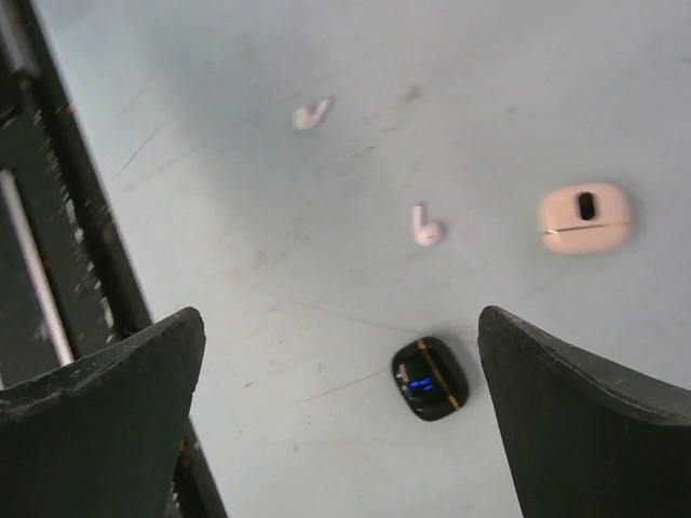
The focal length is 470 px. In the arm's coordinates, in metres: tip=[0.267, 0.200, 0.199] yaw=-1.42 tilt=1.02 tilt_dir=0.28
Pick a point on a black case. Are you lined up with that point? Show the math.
Black case: pixel (429, 378)
Where the gripper would land if it went straight down: (398, 315)
Offset right in the image ~ 0.021 m
Offset up in the image ~ -0.042 m
Image right, in the arm's axes = (cos(yaw), sin(yaw)) = (cos(-1.42), sin(-1.42)) = (0.150, -0.989)
Image up, in the arm's axes = (-sin(yaw), cos(yaw)) = (0.989, 0.150)
Move = offset right * image right + offset up * image up = 0.021 * (0.150, -0.989) + (-0.042) * (0.989, 0.150) = (-0.038, -0.027) m
New position = tip + move = (0.267, 0.200) + (-0.038, -0.027) = (0.229, 0.173) m
Distance to move = sqrt((-0.038)**2 + (-0.027)**2) = 0.047 m
Lined up (within 0.02 m)? 0.047 >= 0.02, so no
